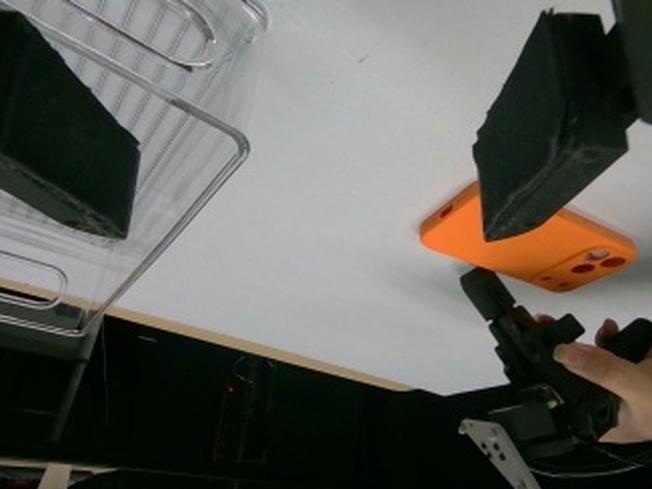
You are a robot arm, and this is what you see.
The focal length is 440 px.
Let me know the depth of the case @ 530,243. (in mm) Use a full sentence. The case @ 530,243 is at a depth of 302 millimetres.
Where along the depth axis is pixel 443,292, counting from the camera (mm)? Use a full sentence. Pixel 443,292 sits 399 millimetres from the camera.
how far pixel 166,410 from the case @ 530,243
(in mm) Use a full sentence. A straight line from pixel 166,410 to the case @ 530,243 would be 1889 millimetres long.
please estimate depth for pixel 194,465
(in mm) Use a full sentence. The distance between the lens and pixel 194,465 is 1118 millimetres.
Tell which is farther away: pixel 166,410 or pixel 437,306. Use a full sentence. Between pixel 437,306 and pixel 166,410, the one that lies farther from the camera is pixel 166,410.
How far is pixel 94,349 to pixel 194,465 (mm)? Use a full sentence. Measured in 3D, the distance from pixel 94,349 to pixel 194,465 is 891 millimetres.
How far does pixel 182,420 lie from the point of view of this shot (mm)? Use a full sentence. In camera coordinates, pixel 182,420 has a depth of 1895 millimetres.
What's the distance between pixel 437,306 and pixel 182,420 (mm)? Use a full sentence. Taking depth into account, pixel 437,306 and pixel 182,420 are 1772 millimetres apart.
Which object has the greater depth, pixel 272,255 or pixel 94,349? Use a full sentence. As for pixel 272,255 and pixel 94,349, the farther away is pixel 94,349.
